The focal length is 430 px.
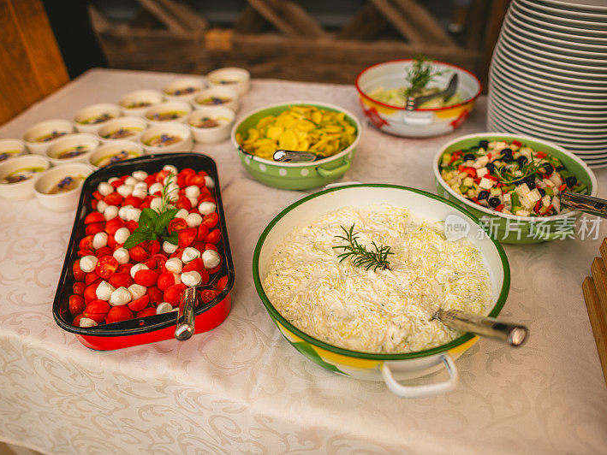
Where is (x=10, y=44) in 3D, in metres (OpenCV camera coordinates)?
(-1.09, -0.68, 1.55)

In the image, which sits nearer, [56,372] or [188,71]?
[56,372]

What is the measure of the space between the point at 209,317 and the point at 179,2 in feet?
11.9

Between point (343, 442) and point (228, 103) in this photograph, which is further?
point (228, 103)

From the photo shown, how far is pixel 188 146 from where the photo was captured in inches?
55.0

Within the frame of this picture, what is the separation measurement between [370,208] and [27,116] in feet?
4.63

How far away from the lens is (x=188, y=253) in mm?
876

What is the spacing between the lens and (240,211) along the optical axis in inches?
45.9

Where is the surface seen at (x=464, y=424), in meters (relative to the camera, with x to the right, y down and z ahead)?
(0.26, 0.32, 0.71)

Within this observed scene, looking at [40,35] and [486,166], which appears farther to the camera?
[40,35]

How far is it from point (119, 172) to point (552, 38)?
1180mm

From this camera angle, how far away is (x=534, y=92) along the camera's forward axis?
45.4 inches

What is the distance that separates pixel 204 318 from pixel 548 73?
1042 millimetres

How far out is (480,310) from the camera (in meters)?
0.76

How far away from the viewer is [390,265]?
34.1 inches

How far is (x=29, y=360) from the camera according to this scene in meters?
0.88

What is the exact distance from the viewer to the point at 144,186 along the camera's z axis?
112cm

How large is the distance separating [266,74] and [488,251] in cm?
292

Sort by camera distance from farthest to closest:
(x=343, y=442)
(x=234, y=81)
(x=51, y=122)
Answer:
(x=234, y=81)
(x=51, y=122)
(x=343, y=442)

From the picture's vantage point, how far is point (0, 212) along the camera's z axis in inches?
47.2

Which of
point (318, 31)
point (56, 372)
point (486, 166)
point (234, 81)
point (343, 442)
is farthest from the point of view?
point (318, 31)

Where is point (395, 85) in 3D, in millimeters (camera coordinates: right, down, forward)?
(336, -520, 1570)

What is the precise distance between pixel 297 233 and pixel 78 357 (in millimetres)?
509
